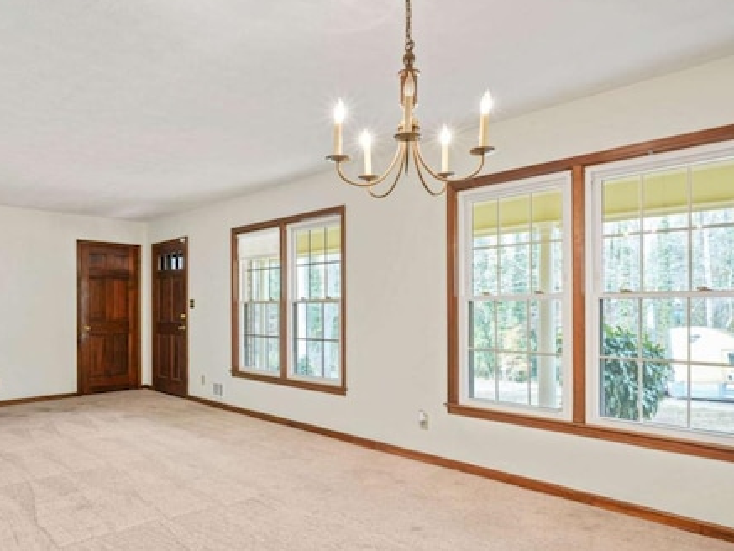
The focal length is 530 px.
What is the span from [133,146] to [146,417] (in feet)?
9.96

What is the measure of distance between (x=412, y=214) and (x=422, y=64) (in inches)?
61.1

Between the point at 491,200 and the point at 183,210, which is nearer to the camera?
the point at 491,200

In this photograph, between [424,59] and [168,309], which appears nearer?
[424,59]

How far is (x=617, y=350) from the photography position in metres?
3.52

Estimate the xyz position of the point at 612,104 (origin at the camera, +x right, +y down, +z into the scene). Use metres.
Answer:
(1.49, -1.03, 3.41)

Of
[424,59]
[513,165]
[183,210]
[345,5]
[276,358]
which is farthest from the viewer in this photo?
[183,210]

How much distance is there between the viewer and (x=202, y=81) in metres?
3.06

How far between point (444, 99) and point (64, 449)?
13.6 feet

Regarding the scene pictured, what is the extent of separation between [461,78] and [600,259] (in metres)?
1.42

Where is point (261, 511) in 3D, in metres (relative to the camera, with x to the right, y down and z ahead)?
(-0.64, 1.42, 3.06)

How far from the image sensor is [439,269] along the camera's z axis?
163 inches

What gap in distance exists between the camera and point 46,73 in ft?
9.39

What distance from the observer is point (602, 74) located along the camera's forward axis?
3.16 metres

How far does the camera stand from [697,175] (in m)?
3.36

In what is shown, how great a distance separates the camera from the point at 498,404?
3827mm

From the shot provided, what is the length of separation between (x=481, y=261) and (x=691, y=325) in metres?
1.39

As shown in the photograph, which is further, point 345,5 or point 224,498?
point 224,498

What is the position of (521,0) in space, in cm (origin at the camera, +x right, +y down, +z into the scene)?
(65, -116, 237)

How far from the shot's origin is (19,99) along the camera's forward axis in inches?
126

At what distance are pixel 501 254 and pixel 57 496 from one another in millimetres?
3447

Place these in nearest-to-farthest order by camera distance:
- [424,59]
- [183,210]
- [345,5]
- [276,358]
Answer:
[345,5], [424,59], [276,358], [183,210]

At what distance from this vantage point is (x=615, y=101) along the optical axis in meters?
3.39
